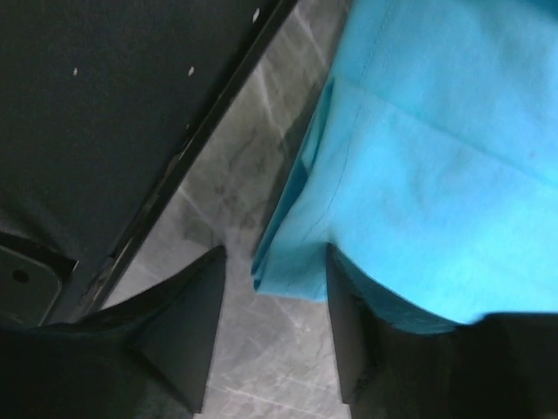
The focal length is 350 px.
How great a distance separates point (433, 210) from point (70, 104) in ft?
0.47

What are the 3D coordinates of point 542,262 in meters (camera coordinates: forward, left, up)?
(0.169, -0.130, -0.026)

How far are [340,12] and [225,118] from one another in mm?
51

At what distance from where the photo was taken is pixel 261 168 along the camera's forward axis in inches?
5.31

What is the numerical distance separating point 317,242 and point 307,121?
53 millimetres

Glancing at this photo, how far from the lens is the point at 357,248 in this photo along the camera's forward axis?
6.13 inches

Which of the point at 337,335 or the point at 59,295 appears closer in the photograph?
the point at 337,335

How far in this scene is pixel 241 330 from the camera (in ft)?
0.57

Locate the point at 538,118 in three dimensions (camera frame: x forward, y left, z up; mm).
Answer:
(133, -101, 36)

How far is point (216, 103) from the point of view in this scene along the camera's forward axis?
0.12 metres

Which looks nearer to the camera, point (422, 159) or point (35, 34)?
point (35, 34)

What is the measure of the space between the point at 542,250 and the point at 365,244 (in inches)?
3.52

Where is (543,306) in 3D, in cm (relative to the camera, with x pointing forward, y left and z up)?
(18.4, -14.3, -5.2)

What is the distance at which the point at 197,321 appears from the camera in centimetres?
10.2

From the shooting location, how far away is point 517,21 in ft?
0.38

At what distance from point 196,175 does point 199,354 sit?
64 millimetres

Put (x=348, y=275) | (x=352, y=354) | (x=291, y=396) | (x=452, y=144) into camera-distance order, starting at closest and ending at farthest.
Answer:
(x=352, y=354), (x=348, y=275), (x=452, y=144), (x=291, y=396)

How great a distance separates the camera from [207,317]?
11.3 cm

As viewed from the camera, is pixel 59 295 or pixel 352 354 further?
pixel 59 295

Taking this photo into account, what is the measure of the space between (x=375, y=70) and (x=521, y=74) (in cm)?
5.4

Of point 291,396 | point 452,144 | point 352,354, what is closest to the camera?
point 352,354

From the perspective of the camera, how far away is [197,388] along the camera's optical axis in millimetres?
102

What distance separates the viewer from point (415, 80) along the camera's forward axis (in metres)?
0.12
